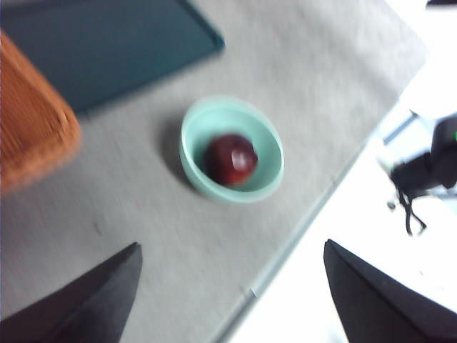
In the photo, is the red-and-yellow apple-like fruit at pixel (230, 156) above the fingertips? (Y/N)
Y

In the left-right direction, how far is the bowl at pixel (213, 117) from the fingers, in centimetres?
left by 2.6cm

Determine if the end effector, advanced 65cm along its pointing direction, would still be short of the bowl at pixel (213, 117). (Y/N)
N

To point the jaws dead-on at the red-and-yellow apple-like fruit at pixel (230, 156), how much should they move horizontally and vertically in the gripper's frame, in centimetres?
left by 0.4cm, down by 3.5cm

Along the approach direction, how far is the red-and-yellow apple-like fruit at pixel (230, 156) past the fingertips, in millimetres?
about 224mm

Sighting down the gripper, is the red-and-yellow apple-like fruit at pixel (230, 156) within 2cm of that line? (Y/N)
N

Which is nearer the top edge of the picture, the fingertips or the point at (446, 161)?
the point at (446, 161)

